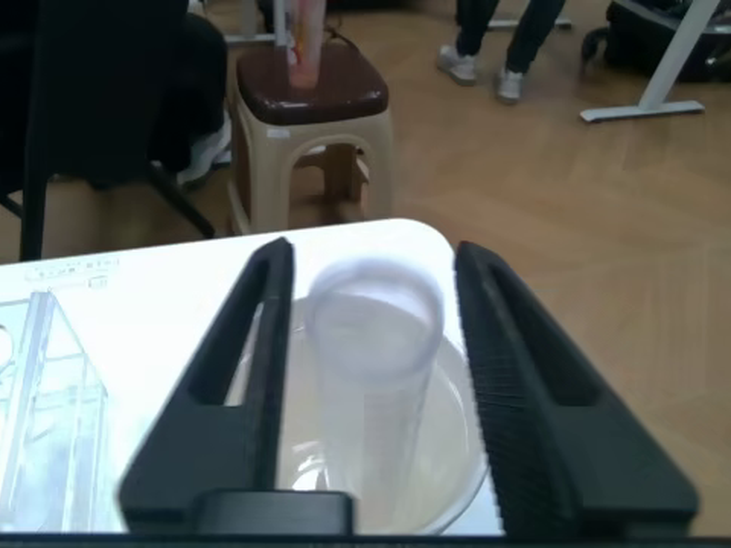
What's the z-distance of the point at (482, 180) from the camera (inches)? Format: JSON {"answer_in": 63.4}
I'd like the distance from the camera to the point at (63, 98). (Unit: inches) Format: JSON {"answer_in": 26.2}
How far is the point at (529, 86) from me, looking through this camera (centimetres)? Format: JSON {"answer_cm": 211.9}
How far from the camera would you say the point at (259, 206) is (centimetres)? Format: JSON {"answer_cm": 101.8}
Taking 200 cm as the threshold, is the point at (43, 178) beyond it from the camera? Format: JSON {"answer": false}
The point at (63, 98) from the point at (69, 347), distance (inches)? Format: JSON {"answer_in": 23.3}
